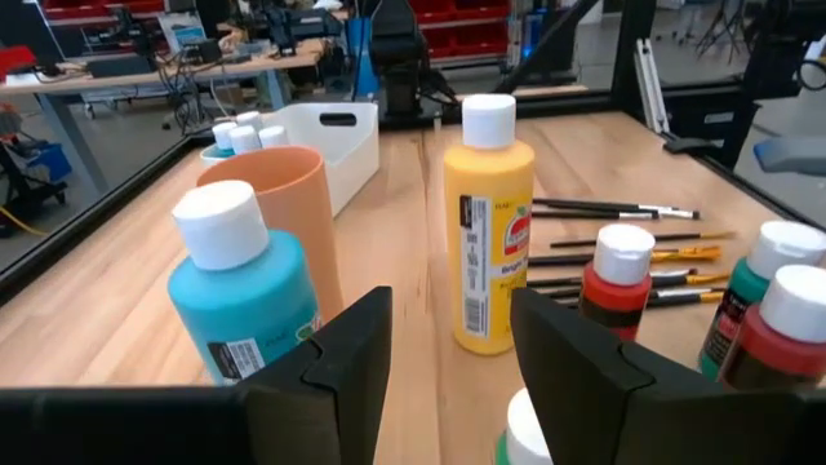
the yellow bottle located at (x=488, y=163) measured width	2 in
range the yellow bottle located at (x=488, y=163) to the teal bottle located at (x=241, y=295)	5 in
